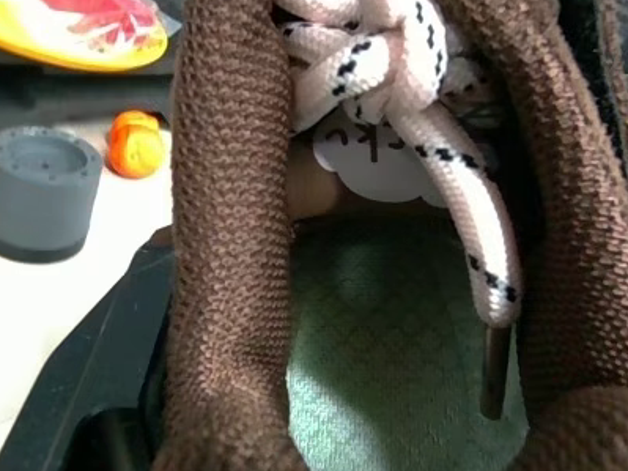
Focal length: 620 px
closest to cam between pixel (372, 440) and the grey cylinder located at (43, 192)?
Pixel (372, 440).
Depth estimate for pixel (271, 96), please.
Approx. 6.1 centimetres.
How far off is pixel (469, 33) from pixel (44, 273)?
Approx. 33.1 centimetres.
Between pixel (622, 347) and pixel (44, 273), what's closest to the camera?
Pixel (622, 347).
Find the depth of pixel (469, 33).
Approx. 5.9 centimetres.
